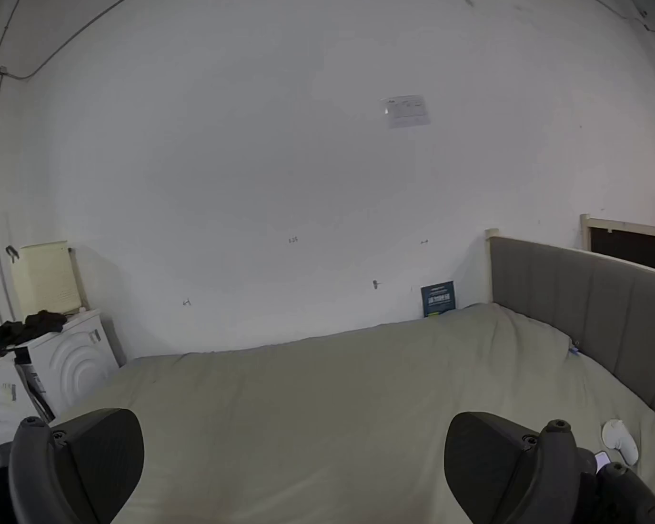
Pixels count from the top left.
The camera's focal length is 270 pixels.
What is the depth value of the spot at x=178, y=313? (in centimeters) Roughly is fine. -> Approx. 131 centimeters
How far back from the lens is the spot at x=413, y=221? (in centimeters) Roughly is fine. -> Approx. 125 centimeters
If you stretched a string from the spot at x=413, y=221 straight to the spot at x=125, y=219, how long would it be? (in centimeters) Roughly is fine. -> Approx. 154 centimeters
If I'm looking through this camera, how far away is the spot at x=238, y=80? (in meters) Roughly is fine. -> Approx. 1.15 meters
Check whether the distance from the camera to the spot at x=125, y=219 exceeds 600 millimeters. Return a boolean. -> True
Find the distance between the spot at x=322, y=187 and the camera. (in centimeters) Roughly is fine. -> Approx. 123 centimeters
